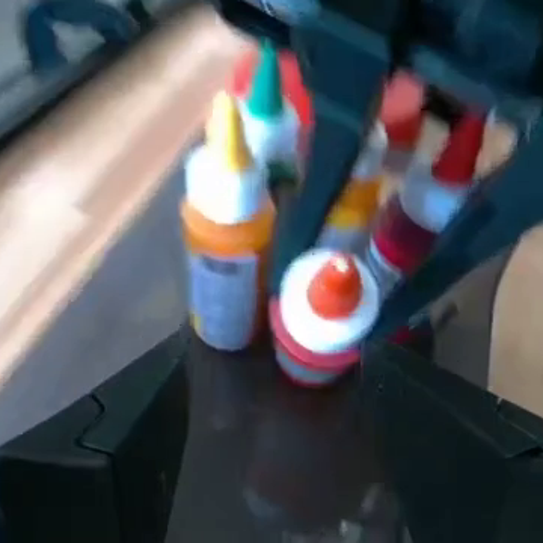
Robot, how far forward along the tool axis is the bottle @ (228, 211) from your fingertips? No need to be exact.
about 7 cm

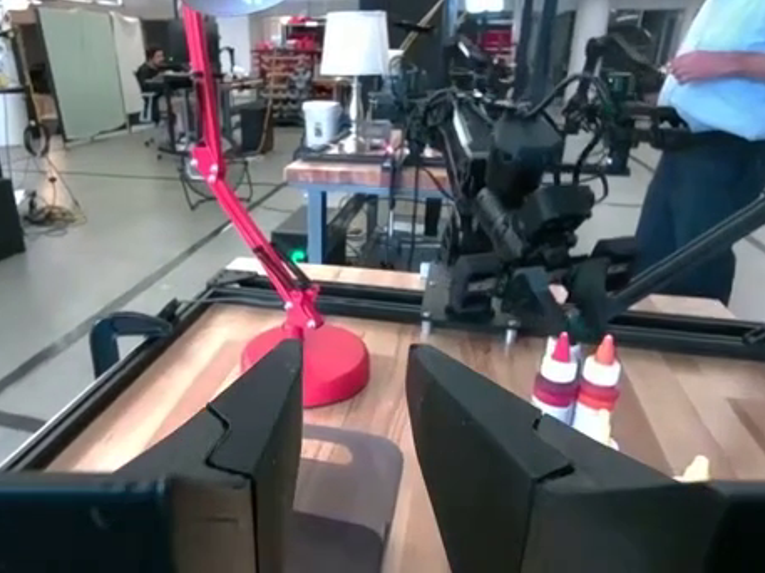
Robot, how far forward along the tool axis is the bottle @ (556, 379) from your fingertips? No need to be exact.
about 31 cm

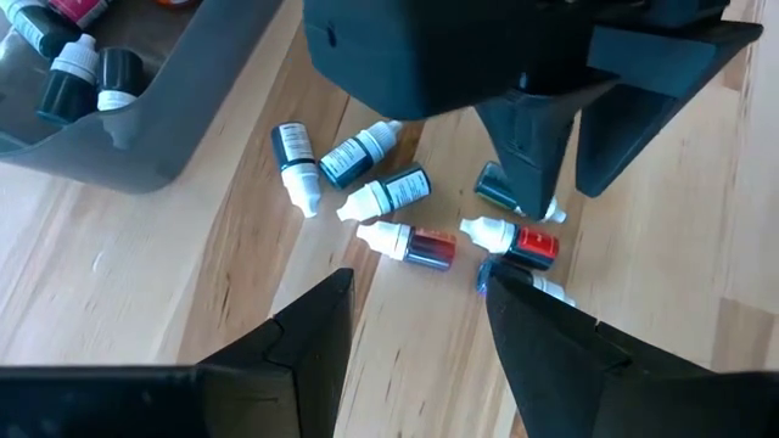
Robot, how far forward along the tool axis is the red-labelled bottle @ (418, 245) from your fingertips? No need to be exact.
about 8 cm

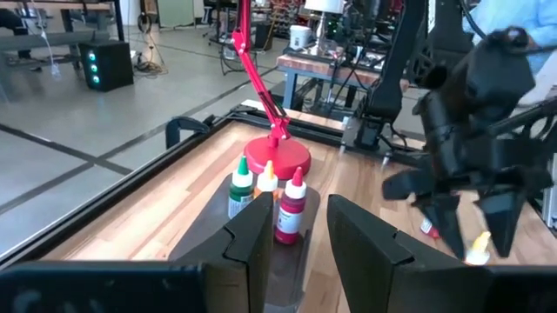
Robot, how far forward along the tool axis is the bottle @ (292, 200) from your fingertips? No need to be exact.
about 24 cm

